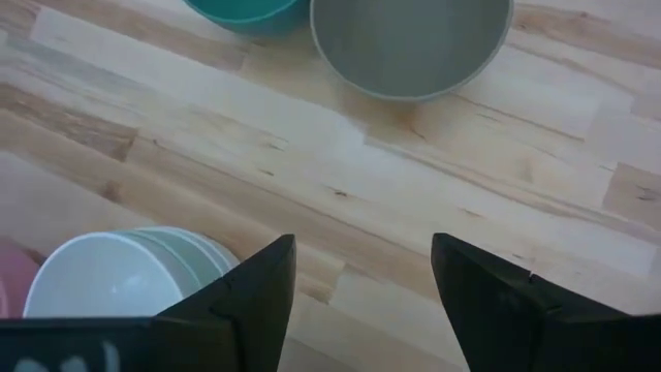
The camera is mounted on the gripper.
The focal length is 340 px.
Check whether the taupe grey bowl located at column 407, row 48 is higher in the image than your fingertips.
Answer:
yes
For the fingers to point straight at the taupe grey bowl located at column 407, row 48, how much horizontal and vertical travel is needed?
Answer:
5.7 cm to the right, 6.8 cm up
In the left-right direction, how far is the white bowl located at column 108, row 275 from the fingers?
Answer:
18.4 cm to the left
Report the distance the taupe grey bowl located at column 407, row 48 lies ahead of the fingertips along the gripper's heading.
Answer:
22.7 cm
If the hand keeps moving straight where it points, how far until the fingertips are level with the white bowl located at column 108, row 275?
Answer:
12.2 cm
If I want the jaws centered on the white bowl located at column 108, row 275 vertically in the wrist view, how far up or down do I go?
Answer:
9.9 cm down
